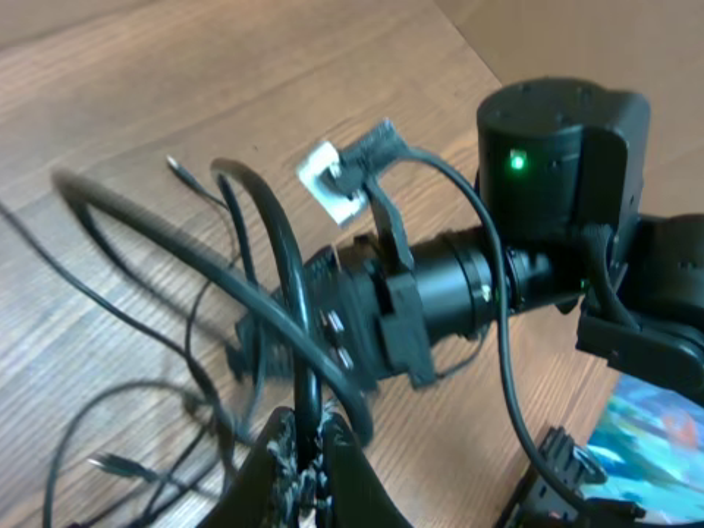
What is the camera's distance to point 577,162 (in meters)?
0.219

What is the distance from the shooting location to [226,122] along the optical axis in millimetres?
564

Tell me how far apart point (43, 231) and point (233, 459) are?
284 millimetres

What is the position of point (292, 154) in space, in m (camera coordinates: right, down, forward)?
(-0.076, -0.137, 0.594)

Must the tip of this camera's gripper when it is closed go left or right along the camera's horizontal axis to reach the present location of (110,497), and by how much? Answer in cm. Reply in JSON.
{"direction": "left", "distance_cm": 19.8}

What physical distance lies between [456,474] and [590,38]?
64.8cm

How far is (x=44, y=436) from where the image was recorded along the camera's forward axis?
1.248 feet

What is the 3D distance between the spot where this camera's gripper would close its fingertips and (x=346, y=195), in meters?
0.166

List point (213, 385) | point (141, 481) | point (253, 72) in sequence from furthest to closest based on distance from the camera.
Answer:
1. point (253, 72)
2. point (213, 385)
3. point (141, 481)

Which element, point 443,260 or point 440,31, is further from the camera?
point 440,31

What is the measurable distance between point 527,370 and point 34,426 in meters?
0.571

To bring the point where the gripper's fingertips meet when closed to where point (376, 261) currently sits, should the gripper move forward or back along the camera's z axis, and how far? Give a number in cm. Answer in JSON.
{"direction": "forward", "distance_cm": 15.8}

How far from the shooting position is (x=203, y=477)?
43.0 centimetres

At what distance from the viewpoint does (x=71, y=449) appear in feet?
1.268

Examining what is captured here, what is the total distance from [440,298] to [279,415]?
180 mm

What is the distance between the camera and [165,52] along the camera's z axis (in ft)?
1.823

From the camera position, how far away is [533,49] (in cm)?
78.8

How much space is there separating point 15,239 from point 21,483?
0.696 ft

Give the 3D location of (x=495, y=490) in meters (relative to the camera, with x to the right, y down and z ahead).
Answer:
(0.168, 0.269, 0.576)

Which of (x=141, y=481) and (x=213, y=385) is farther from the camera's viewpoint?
(x=213, y=385)

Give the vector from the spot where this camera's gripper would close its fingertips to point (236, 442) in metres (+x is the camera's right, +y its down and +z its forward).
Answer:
(-0.104, 0.139, 0.359)

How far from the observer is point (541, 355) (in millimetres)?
675

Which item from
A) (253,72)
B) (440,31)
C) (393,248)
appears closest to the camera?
(393,248)

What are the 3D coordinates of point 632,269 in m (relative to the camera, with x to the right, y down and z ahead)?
(0.141, 0.003, 0.250)

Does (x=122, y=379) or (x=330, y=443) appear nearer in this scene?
(x=330, y=443)

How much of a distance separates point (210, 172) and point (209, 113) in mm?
79

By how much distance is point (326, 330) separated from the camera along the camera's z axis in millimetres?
244
